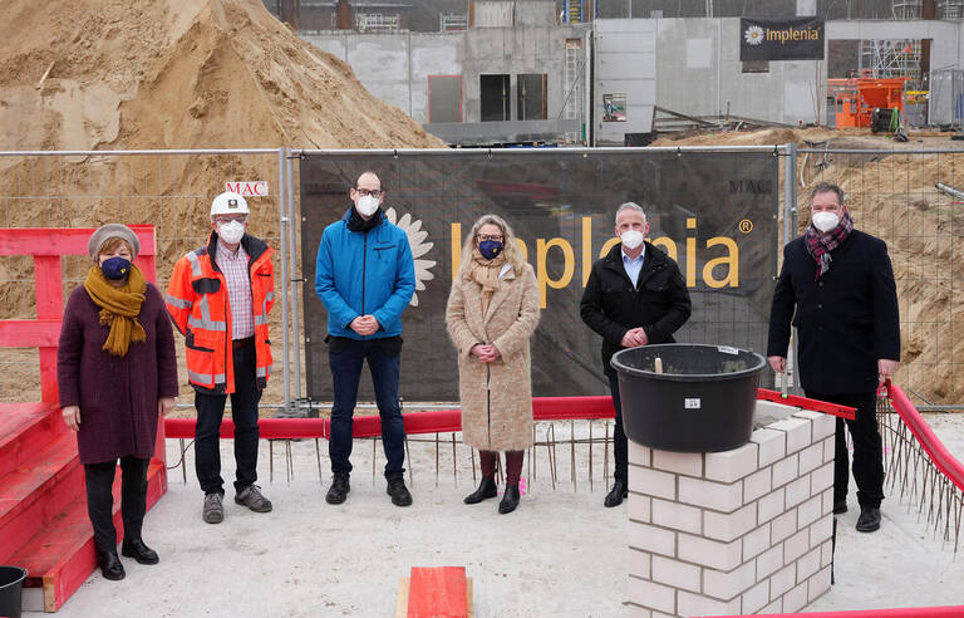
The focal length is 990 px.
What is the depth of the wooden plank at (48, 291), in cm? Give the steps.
Opposite edges: (47, 255), (51, 320)
Physical size ≈ 37.3 cm
Size in the image = √((51 - 47)² + (320 - 255)²) = 65 px
Distance from the camera = focal length × physical size / size in the image = 990 × 37.3 / 65 = 568.1 cm
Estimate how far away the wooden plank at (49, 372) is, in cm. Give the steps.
Opposite edges: (48, 347), (49, 403)
Physical size ≈ 32.4 cm
Size in the image = √((49 - 48)² + (403 - 347)²) = 56 px
Distance from the camera = focal length × physical size / size in the image = 990 × 32.4 / 56 = 572.8 cm
